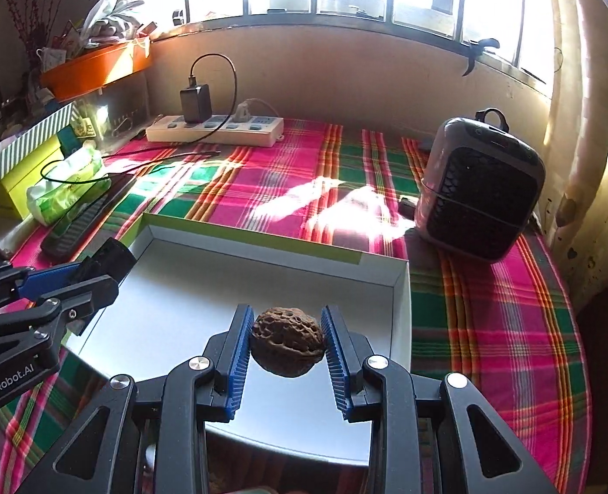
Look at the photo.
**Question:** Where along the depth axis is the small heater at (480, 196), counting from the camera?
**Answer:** 19.6 cm

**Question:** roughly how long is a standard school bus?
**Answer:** about 11 to 12 meters

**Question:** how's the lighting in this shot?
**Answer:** bright sunlight from the window, with glare

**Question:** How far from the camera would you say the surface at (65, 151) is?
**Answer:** 38.5 cm

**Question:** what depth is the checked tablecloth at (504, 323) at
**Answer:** 19.8 cm

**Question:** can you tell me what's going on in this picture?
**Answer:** a robot gripper is holding a brown walnut over a shallow white tray on a colorful plaid tablecloth, with a power strip and other household items around it near a window.

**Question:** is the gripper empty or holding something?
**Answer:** holding something

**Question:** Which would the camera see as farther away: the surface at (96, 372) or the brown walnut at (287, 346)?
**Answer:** the surface at (96, 372)

